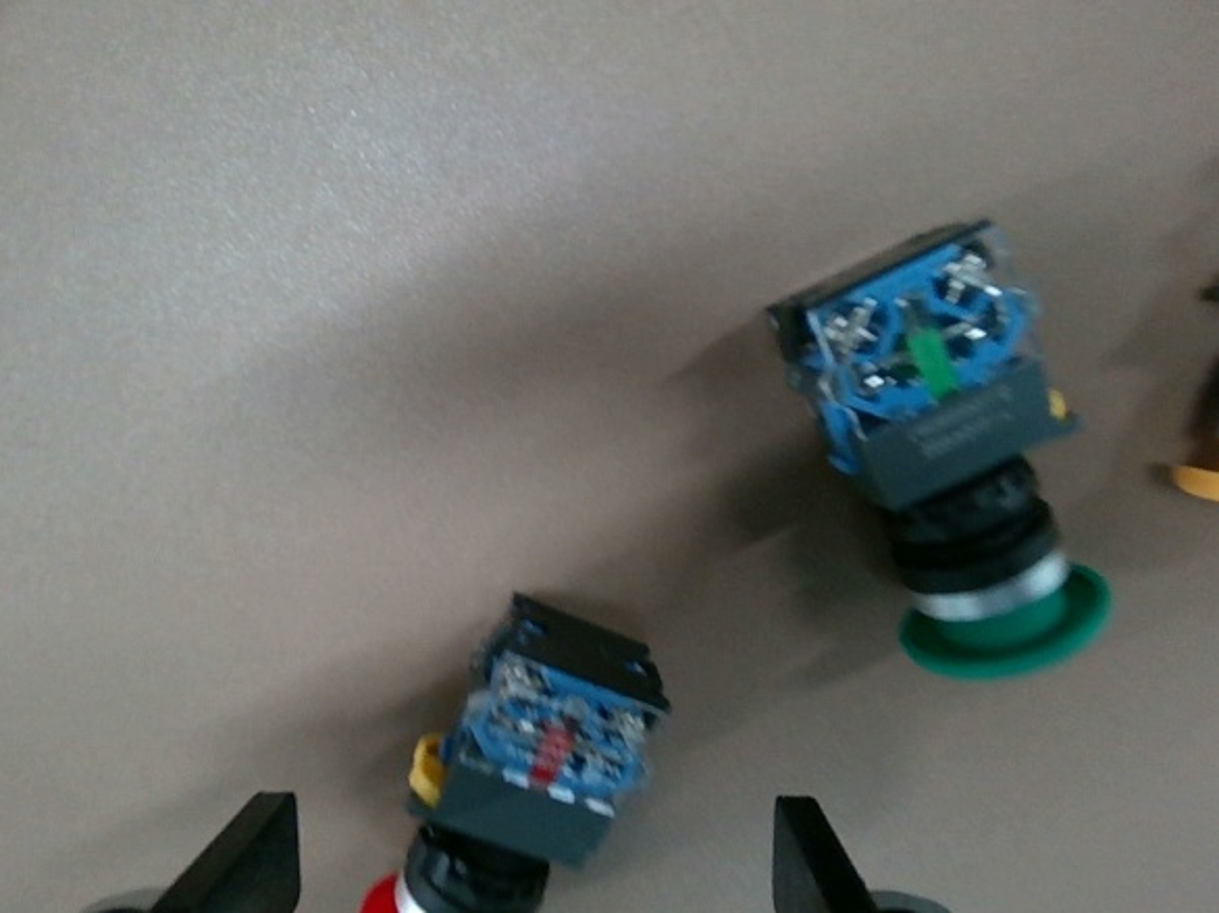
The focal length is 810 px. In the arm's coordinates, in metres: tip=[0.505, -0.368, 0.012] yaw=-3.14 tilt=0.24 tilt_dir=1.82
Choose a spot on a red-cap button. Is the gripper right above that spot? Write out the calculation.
Red-cap button: pixel (541, 760)
Where the gripper would land: (538, 812)
Gap right in the image ≈ 0.001 m
Gap up in the image ≈ 0.019 m
Image right, in the arm's axes = (cos(yaw), sin(yaw)) = (cos(-3.14), sin(-3.14)) = (-1.000, -0.002)
Image up, in the arm's axes = (-sin(yaw), cos(yaw)) = (0.002, -1.000)
Move = gap right * image right + gap up * image up = 0.001 * (-1.000, -0.002) + 0.019 * (0.002, -1.000) = (-0.001, -0.019) m
Goal = tip + move = (0.505, -0.368) + (-0.001, -0.019) = (0.504, -0.387) m
Length of the move = sqrt((-0.001)^2 + (-0.019)^2) = 0.019 m
Lined up (within 0.02 m)? 0.019 < 0.02, so yes
